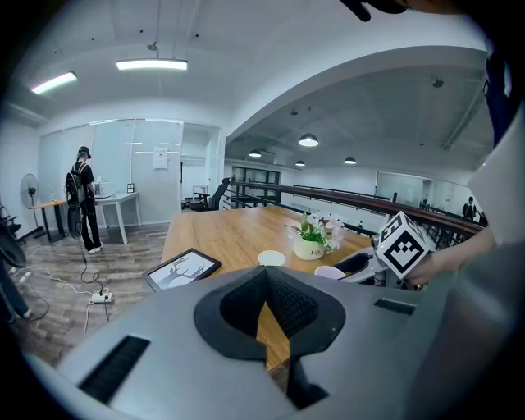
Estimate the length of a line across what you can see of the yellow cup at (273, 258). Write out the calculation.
Actual size ≈ 7.7 cm
Edge pixels: (257, 258), (285, 258)
Apparent size = 285 − 257 = 28 px
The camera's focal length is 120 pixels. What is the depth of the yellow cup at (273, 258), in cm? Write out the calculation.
Distance from the camera = focal length × actual size ÷ apparent size = 120 × 7.7 ÷ 28 = 33.0 cm
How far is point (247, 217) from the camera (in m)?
0.893
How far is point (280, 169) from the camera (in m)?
6.775
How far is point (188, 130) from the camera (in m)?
2.634
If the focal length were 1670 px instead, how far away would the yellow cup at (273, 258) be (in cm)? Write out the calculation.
Distance from the camera = focal length × actual size ÷ apparent size = 1670 × 7.7 ÷ 28 = 459.2 cm
